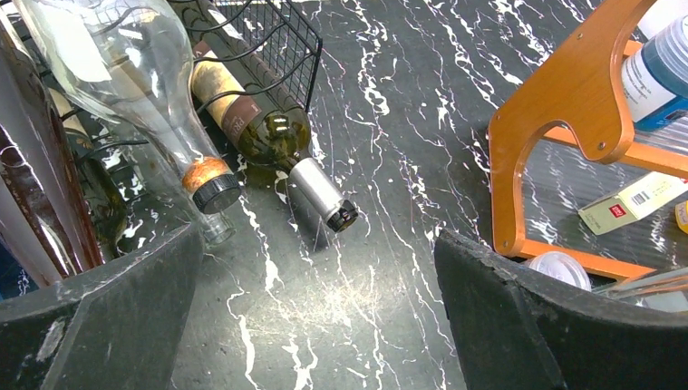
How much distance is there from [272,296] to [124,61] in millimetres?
229

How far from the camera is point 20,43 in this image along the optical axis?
24.3cm

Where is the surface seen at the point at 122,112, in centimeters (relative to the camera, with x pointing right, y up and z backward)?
(-14.0, 5.3, -23.9)

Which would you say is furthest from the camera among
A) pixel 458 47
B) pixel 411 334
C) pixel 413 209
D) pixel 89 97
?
pixel 458 47

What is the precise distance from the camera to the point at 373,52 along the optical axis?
1.723 ft

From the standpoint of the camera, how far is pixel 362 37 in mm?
531

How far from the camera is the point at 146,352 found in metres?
0.102

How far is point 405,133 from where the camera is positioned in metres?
0.480

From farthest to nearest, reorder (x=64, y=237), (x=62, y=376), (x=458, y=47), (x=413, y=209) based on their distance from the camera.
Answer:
(x=458, y=47)
(x=413, y=209)
(x=64, y=237)
(x=62, y=376)

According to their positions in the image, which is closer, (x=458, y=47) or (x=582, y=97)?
(x=582, y=97)

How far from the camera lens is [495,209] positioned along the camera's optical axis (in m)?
0.455

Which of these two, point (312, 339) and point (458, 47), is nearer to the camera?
point (312, 339)

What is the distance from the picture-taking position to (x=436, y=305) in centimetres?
39.9

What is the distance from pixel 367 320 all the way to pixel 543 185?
286 millimetres

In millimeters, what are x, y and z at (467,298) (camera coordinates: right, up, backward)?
(36, -31, -119)

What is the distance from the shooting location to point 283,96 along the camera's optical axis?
14.61 inches

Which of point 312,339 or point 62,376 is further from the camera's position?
point 312,339

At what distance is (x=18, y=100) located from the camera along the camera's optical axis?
22.0cm

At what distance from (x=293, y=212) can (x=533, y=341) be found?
33.2cm

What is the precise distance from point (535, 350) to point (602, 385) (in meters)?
0.018

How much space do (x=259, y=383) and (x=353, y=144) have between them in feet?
0.868

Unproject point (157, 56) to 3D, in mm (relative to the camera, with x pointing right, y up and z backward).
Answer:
(-120, 89, -243)

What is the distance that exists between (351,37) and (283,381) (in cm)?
42.3
